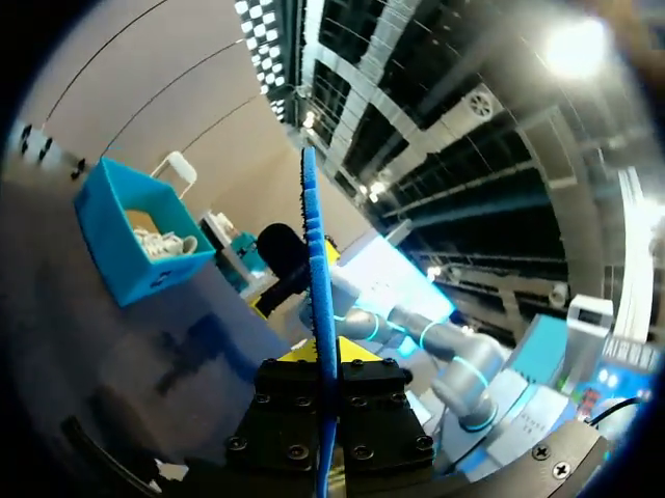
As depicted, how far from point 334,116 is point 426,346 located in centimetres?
694.5

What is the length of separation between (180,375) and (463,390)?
58.4cm

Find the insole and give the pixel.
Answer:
(317,270)

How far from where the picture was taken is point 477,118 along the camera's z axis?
262.1cm

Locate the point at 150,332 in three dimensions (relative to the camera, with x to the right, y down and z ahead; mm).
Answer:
(-369, 161, 315)

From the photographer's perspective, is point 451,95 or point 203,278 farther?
point 451,95

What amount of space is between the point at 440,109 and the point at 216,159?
162.46 inches

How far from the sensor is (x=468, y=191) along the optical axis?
14.231 ft

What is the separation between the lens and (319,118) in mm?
6314

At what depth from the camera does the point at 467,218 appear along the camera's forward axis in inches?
191.23

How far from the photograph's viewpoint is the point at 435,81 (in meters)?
2.85

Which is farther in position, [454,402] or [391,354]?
[391,354]

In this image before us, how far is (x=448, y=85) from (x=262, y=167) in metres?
3.67

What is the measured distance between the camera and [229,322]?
2.242 ft

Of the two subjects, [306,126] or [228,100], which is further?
[306,126]

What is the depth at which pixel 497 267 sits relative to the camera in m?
4.76

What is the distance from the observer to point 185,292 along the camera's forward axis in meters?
0.55

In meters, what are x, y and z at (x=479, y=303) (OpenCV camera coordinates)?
(5.066, 1.683, 6.105)
